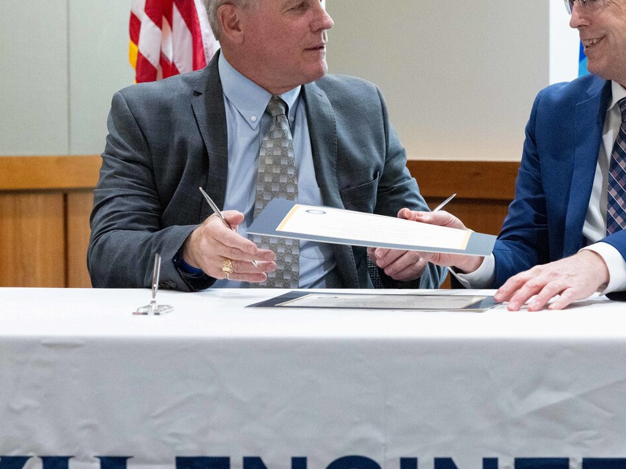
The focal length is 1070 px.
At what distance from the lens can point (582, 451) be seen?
48.6 inches

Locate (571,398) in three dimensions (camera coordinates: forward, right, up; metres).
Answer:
(1.23, 0.30, -0.19)

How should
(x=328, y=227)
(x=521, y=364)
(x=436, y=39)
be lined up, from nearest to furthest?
1. (x=521, y=364)
2. (x=328, y=227)
3. (x=436, y=39)

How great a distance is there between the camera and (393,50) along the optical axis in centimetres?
369

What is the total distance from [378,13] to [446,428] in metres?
2.65

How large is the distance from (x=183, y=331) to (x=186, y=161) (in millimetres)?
824

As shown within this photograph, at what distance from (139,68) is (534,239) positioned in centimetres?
184

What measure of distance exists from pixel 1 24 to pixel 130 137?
1.98 meters

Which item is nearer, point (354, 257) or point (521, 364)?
point (521, 364)

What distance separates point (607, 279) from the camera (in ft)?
4.92

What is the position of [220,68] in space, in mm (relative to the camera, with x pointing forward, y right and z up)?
(2230, -187, 340)

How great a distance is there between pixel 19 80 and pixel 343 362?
2.95 meters

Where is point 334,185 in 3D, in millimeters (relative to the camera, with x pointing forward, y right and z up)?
(2169, 43, 98)

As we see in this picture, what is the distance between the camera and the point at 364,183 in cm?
220

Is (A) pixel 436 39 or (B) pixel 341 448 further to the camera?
(A) pixel 436 39

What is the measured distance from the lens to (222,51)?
2256mm

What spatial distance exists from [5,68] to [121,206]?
2.03m

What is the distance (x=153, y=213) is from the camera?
2.12 m

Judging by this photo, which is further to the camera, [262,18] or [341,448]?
[262,18]

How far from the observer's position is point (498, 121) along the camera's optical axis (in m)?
3.45

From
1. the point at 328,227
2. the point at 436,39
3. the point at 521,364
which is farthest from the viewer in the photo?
the point at 436,39

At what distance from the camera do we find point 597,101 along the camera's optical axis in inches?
80.3

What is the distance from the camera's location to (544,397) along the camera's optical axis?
1.24 m
